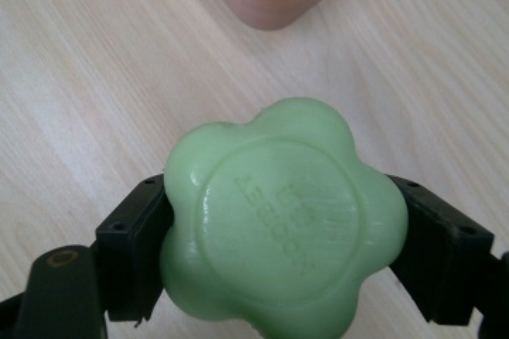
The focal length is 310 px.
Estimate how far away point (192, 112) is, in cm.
15.7
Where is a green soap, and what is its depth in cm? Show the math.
Position in the image: (289, 228)
Endpoints: (175, 212), (407, 223)
Size in the image = √((407 - 175)² + (223 - 212)²) = 232 px
Actual size ≈ 5.6 cm
Distance = focal length × actual size / size in the image = 310 × 5.6 / 232 = 7.5 cm
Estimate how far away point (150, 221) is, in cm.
7.1
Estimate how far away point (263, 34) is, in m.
0.160
